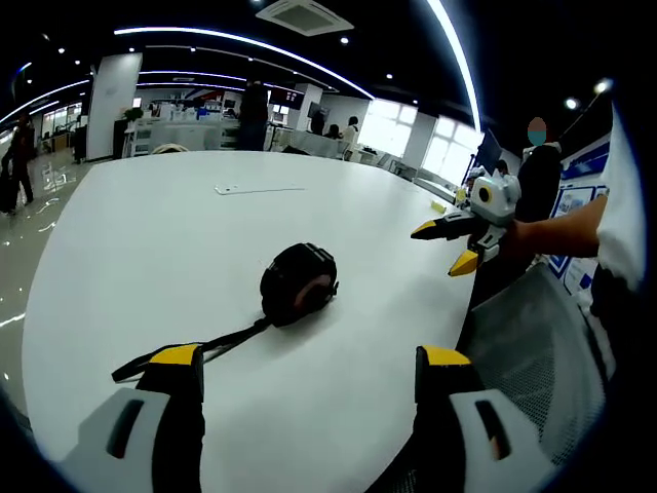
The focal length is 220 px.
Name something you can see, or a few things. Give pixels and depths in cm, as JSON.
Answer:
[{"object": "tape measure", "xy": [300, 282], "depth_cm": 20.4}]

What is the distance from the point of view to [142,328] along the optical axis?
0.529ft

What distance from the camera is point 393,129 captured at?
209.32 inches

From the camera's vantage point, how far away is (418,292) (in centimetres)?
36.2

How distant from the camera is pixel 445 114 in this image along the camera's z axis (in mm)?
4239

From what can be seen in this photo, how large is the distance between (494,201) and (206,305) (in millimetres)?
417

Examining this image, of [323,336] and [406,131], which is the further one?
[406,131]

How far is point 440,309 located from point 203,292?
1.235ft

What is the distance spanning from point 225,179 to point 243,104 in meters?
2.654

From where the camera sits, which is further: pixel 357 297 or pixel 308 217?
pixel 308 217

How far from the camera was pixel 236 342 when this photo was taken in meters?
0.197

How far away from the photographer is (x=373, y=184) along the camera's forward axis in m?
1.099

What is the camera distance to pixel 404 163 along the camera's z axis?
530.3 centimetres

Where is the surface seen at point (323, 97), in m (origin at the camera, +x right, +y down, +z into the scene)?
(0.116, -5.453, 6.235)

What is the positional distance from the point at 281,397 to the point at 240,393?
38mm

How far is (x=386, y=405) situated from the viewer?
174 millimetres

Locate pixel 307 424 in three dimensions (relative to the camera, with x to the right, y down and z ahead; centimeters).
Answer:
(-1.1, 15.2, 14.4)

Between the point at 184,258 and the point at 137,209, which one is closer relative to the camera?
the point at 184,258
